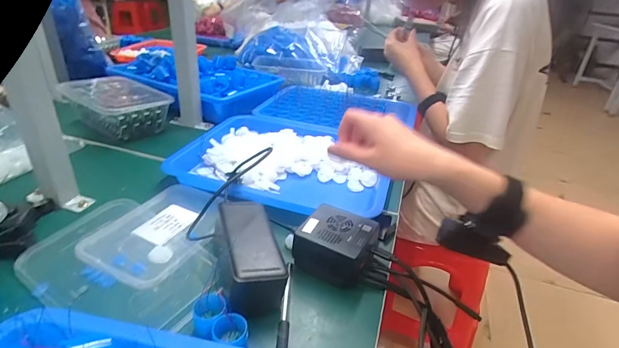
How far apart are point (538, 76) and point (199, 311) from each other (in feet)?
2.464

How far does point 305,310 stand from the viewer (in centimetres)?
36.2

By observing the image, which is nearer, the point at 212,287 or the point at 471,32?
the point at 212,287

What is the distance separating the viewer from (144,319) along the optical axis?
0.337 meters

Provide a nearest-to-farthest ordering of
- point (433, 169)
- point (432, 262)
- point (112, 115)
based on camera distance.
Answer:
point (433, 169)
point (112, 115)
point (432, 262)

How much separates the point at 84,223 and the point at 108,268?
7.8 centimetres

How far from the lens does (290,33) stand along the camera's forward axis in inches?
44.50

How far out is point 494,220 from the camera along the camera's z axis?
34.3 centimetres

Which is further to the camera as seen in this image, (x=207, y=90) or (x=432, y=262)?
(x=432, y=262)

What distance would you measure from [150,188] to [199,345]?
356mm

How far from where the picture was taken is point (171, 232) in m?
0.445

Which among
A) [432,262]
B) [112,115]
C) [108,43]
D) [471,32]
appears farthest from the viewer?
[108,43]

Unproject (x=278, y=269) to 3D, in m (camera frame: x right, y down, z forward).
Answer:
(-0.029, 0.091, 0.341)

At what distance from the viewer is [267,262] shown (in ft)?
1.126

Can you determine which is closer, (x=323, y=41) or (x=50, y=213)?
(x=50, y=213)

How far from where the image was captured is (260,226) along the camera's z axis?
40.1 centimetres

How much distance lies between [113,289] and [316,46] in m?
0.907

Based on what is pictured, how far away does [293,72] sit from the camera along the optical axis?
1.015m

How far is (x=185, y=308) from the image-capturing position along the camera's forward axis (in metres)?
0.340

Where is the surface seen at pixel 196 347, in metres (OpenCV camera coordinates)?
(-0.090, 0.139, 0.287)

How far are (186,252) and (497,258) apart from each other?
1.102ft

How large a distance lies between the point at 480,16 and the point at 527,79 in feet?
0.504

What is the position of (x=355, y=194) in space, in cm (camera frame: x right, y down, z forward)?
(7.2, 3.1, 55.8)
